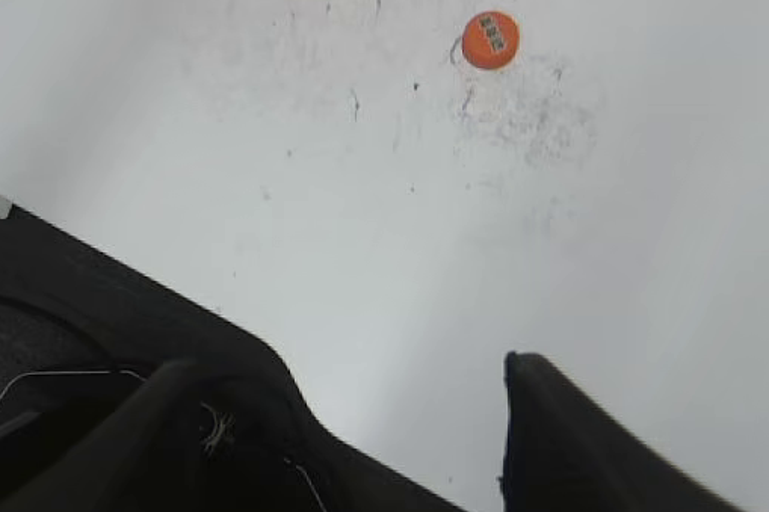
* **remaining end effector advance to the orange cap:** 306 mm
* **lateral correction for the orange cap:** 80 mm right
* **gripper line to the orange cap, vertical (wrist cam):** 20 mm up
